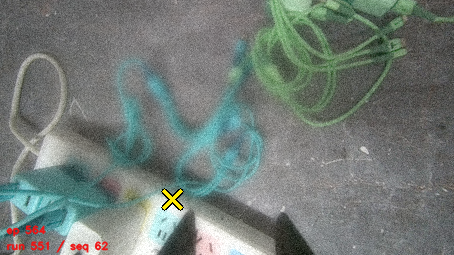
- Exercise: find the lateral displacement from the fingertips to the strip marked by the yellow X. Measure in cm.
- Left: 6.4 centimetres.
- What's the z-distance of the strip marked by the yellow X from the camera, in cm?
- 20.1 centimetres.
